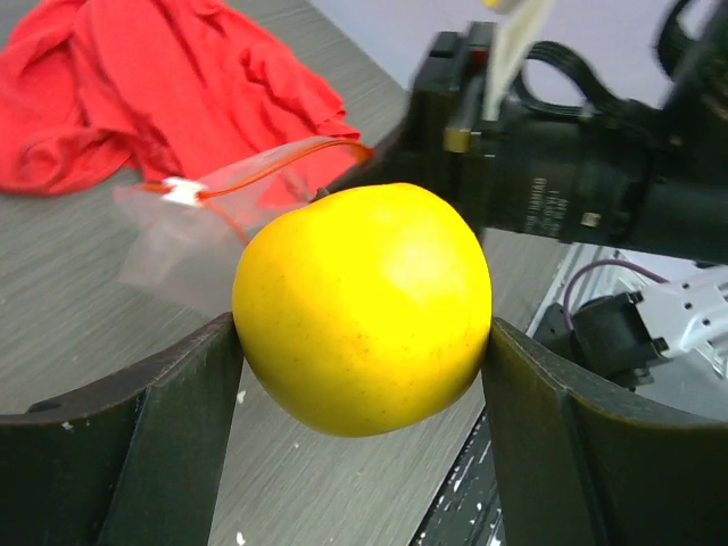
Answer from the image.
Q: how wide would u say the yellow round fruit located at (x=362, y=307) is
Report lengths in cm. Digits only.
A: 7.1
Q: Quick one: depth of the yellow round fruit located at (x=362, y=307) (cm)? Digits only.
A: 10.6
